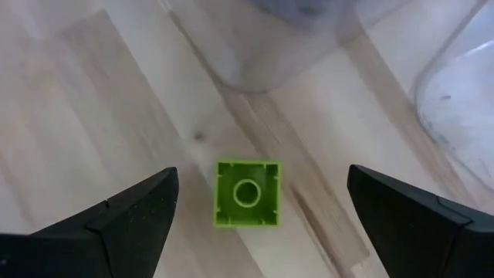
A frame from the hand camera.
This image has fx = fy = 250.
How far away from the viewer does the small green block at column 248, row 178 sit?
Looks like 122 mm.
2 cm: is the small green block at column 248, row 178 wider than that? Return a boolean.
true
